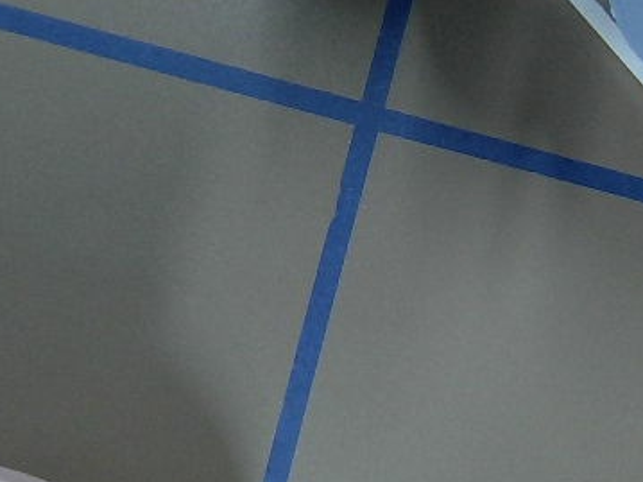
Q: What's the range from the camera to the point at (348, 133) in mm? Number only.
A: 350
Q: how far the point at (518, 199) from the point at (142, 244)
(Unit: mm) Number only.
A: 159
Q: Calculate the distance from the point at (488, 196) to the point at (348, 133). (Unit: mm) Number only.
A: 65
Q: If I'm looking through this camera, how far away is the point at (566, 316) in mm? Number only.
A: 355
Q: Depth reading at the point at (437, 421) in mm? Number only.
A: 350
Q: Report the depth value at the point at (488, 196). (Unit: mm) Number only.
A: 354
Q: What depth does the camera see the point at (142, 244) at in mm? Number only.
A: 342
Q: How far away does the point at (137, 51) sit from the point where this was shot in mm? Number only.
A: 344
